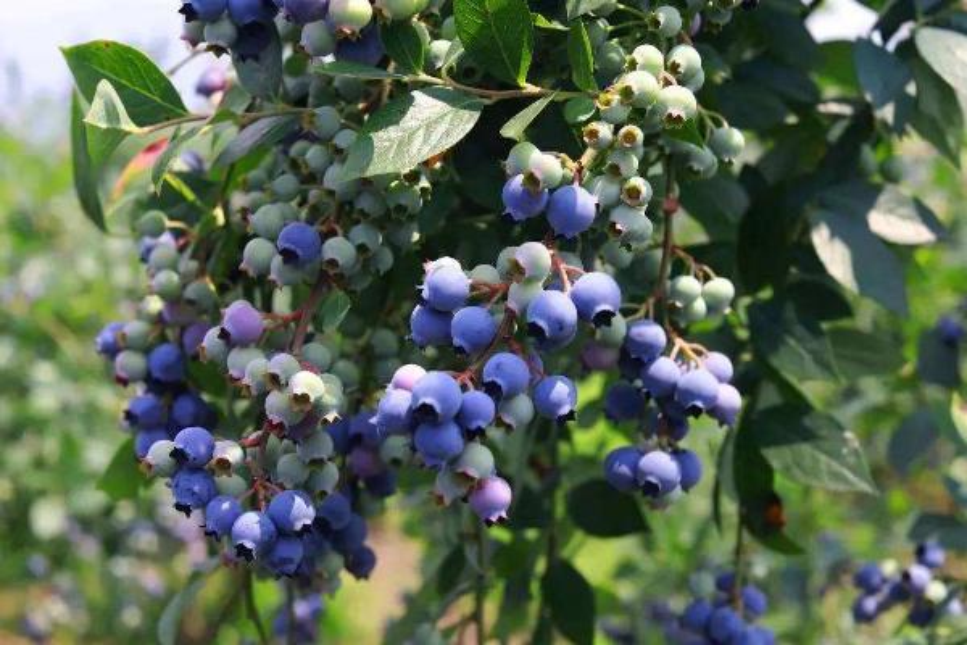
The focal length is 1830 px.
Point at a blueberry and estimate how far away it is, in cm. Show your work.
Location: (551, 320)
Edges: (548, 291), (555, 347)
Apparent size = sqrt((555 - 548)^2 + (347 - 291)^2) = 56 px
True size: about 1.6 cm
Depth = focal length * true size / apparent size = 1830 * 1.6 / 56 = 52.3 cm
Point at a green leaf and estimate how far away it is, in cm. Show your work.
Location: (411, 131)
Edges: (344, 166), (477, 99)
Apparent size = sqrt((477 - 344)^2 + (166 - 99)^2) = 149 px
True size: about 4.4 cm
Depth = focal length * true size / apparent size = 1830 * 4.4 / 149 = 54.0 cm
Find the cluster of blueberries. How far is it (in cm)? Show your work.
Location: (906, 589)
Edges: (859, 590), (958, 592)
Apparent size = sqrt((958 - 859)^2 + (592 - 590)^2) = 99 px
True size: about 4.8 cm
Depth = focal length * true size / apparent size = 1830 * 4.8 / 99 = 88.7 cm
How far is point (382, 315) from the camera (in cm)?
66.6
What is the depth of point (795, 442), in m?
0.691
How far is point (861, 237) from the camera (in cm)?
68.5
